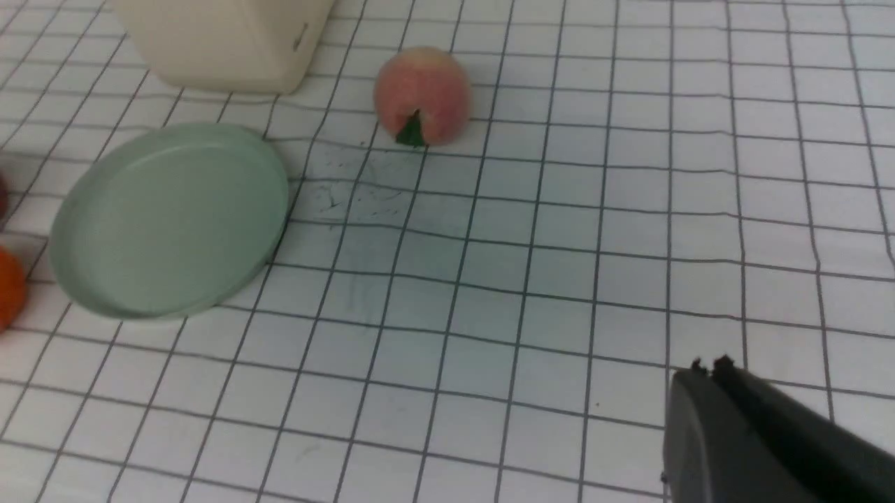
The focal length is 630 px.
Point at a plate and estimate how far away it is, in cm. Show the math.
Position in the image: (168, 219)
Opposite edges: (50, 263), (289, 184)
Span in pixels = √((289 - 50)² + (263 - 184)²) = 252 px
Real span ≈ 19.0 cm
Distance from the camera = focal length · real span / span in pixels = 630 · 19.0 / 252 = 47.5 cm
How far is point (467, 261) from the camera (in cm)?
46.3
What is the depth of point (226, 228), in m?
0.50
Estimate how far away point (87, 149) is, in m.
0.57
